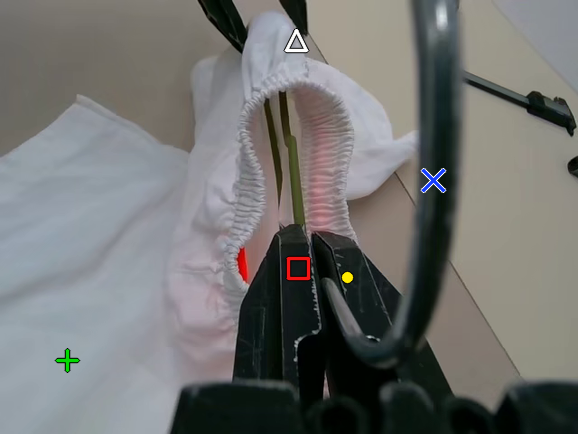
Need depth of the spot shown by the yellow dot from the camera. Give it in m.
~0.068 m
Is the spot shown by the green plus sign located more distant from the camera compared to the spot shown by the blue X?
Yes
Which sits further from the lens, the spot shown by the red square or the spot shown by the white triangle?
The spot shown by the white triangle
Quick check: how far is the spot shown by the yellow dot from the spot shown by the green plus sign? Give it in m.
~0.199 m
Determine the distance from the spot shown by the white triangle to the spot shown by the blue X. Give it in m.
~0.109 m
